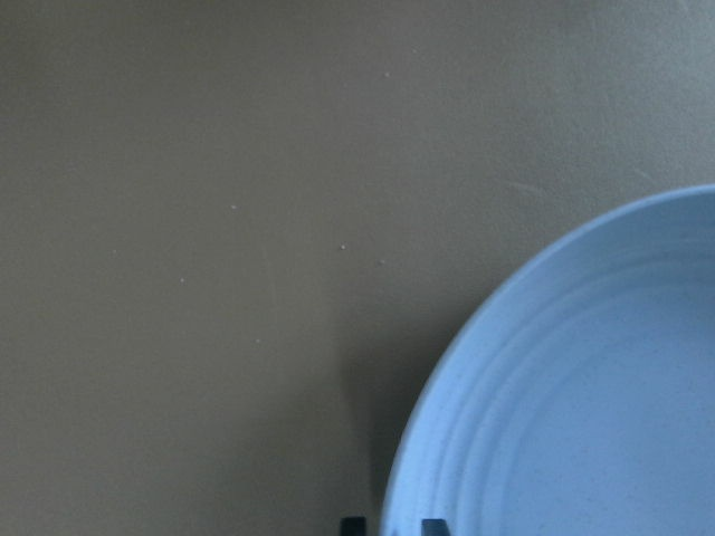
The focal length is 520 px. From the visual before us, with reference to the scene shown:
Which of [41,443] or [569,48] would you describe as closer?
[41,443]

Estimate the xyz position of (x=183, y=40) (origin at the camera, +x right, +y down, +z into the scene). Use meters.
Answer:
(-0.057, -0.075, 0.169)

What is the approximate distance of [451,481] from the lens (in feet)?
0.539

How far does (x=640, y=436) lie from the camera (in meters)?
0.176

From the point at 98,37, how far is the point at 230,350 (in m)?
0.109

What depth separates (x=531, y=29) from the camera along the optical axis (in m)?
0.181

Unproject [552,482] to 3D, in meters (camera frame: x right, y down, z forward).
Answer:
(0.065, 0.071, 0.173)

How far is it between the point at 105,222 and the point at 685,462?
0.209 meters

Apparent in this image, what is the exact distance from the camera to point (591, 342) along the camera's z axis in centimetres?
17.5

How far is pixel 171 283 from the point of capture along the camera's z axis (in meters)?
0.166

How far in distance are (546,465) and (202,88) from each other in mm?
168

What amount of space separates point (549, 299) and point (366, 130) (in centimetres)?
8.1

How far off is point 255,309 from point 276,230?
0.027 m

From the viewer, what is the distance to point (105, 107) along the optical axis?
16.6 centimetres

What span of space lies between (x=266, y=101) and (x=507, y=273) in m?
0.099

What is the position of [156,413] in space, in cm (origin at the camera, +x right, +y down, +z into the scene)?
(-6.4, 4.5, 16.5)

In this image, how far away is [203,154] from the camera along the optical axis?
0.553ft

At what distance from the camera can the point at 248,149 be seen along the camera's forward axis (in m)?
0.170

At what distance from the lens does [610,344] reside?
176 mm

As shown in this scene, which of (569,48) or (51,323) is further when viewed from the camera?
(569,48)
